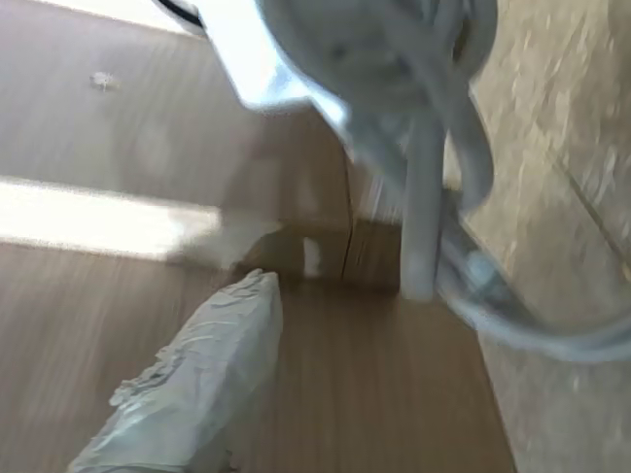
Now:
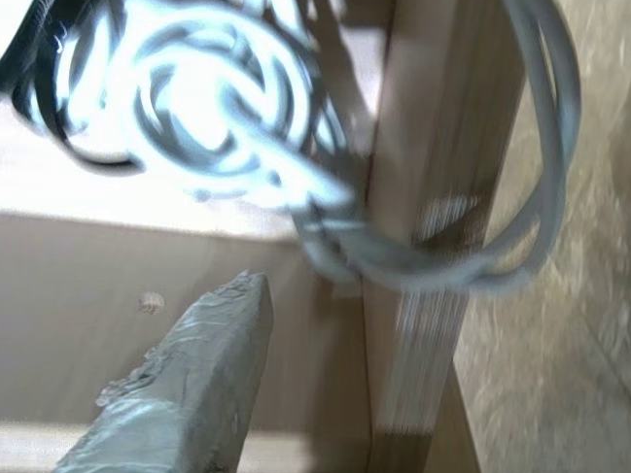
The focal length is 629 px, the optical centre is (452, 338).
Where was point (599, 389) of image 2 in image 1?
[577, 241]
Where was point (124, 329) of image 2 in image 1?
[73, 102]
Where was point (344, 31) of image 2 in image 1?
out of view
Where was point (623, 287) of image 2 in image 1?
[612, 130]
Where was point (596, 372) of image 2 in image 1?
[575, 224]
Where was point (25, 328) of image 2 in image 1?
out of view
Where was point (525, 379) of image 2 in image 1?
[496, 245]
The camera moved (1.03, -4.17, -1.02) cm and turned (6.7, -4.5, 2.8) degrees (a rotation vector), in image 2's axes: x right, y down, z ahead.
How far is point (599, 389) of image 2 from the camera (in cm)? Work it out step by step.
Match in image 1: (577, 241)
Lens distortion: small
Without the rotation = (577, 241) rotated by (-6.7, 4.5, -2.8) degrees = (624, 307)
Shift in y = 307 − 389 = -82 px
Pixels from centre = 307 − 338 = -31 px
Depth = (focal length × move down − pixels from centre × move ahead) / shift = (629 × (-4.17) − (-31) × (-1.02)) / (-82) = (-2622.93 − 31.62) / (-82) = -2654.55 / (-82) = 32.4 cm
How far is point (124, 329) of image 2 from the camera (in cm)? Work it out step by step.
Match in image 1: (73, 102)
Lens distortion: small
Without the rotation = (73, 102) rotated by (-6.7, 4.5, -2.8) degrees = (140, 207)
Shift in y = 207 − 329 = -122 px
Pixels from centre = 207 − 338 = -131 px
Depth = (focal length × move down − pixels from centre × move ahead) / shift = (629 × (-4.17) − (-131) × (-1.02)) / (-122) = (-2622.93 − 133.62) / (-122) = -2756.55 / (-122) = 22.6 cm
